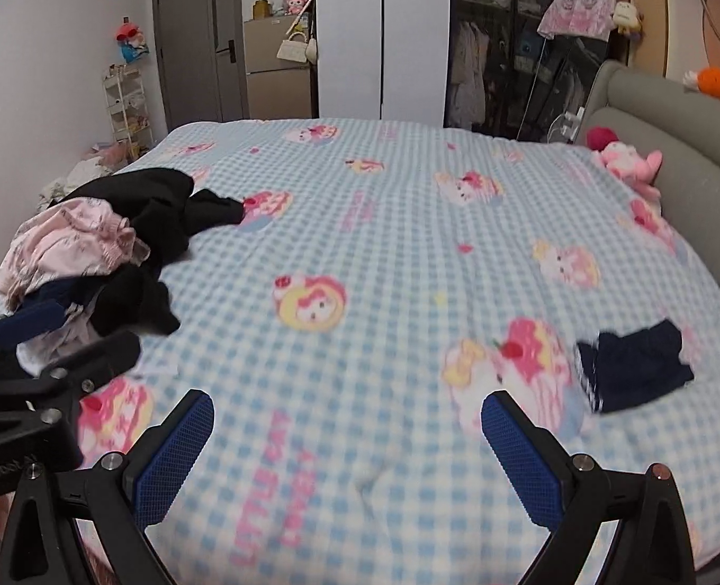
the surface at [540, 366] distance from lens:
37 cm.
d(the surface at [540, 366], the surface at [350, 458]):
27 cm.
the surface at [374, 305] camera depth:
47 cm.
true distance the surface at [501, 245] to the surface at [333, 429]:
48 cm.
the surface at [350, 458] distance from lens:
29 cm.
